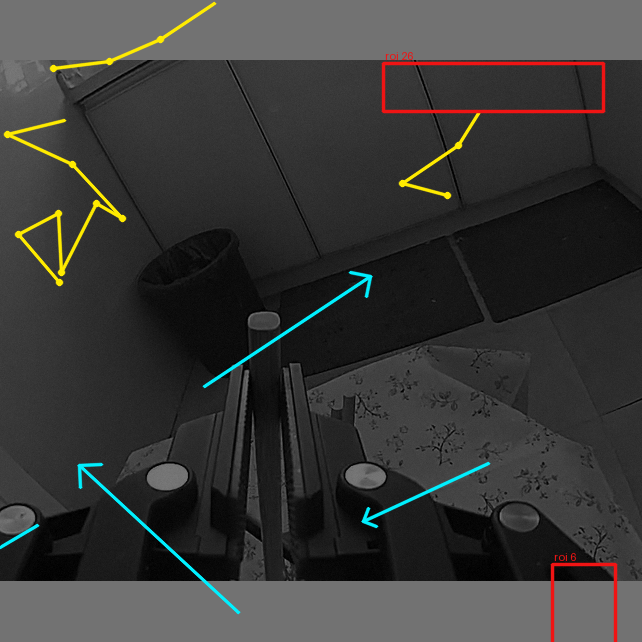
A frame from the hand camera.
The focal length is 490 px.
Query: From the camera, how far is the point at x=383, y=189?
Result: About 120.2 cm from the camera.
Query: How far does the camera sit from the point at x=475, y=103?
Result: Maybe 105.6 cm.
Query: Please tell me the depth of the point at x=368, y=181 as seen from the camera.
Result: 118.7 cm from the camera.
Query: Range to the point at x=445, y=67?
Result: It's 100.2 cm away.
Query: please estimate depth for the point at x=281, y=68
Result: I'd estimate 100.9 cm.
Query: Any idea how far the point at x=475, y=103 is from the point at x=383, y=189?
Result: Somewhere around 32.0 cm.
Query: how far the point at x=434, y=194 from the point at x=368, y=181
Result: Around 17.6 cm, point to point.
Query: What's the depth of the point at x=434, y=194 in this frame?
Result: 121.2 cm.
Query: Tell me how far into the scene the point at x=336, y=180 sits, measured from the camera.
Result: It's about 118.5 cm away.
